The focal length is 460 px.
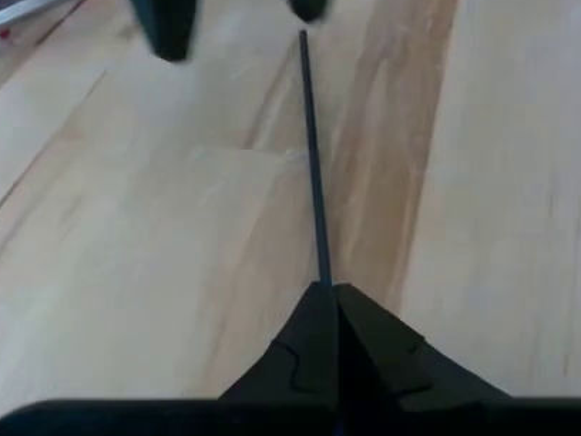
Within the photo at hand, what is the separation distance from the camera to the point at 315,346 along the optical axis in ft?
0.24

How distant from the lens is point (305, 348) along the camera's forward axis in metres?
0.07

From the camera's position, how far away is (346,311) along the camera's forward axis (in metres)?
0.09

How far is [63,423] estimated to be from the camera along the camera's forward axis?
35 mm

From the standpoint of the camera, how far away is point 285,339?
0.245ft

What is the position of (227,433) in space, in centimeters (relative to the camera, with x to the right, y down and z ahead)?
(-0.5, 1.6, 3.5)

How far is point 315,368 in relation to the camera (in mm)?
65

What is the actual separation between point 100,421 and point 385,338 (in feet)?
0.17

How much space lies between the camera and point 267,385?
6.1 cm

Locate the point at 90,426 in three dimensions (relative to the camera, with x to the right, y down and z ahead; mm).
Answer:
(-15, 16, 35)

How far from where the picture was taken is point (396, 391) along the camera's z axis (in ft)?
0.20
